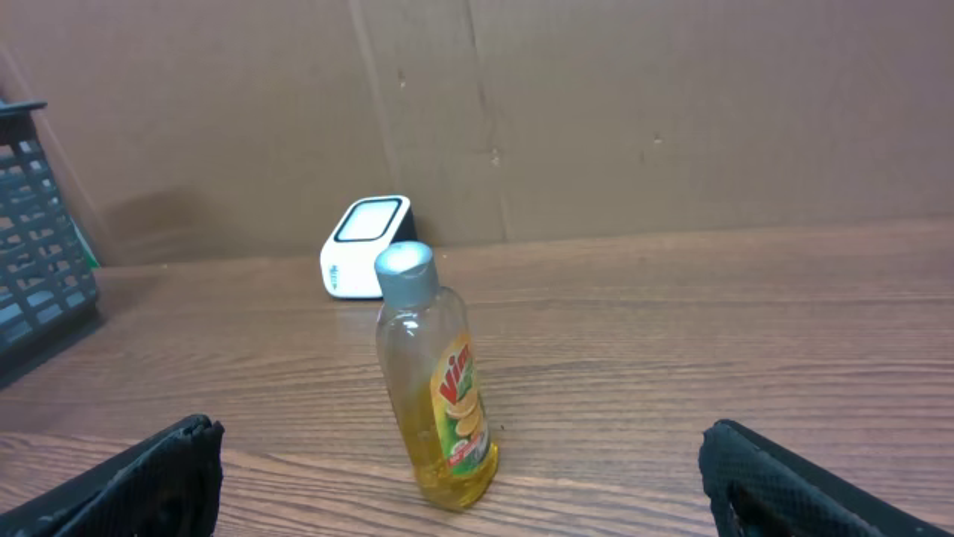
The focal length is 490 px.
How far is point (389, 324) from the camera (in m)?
0.255
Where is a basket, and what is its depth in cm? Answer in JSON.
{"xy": [48, 284], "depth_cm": 57.1}
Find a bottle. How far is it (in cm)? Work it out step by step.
Pixel: (425, 355)
Endpoints: (388, 385), (472, 366)
Apparent span = sqrt((472 - 388)^2 + (385 - 366)^2) = 86 px
Actual span: about 4.8 cm
Distance from the camera = focal length * actual span / apparent span = 490 * 4.8 / 86 = 27.3 cm
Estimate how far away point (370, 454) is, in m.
0.348
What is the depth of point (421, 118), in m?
0.609
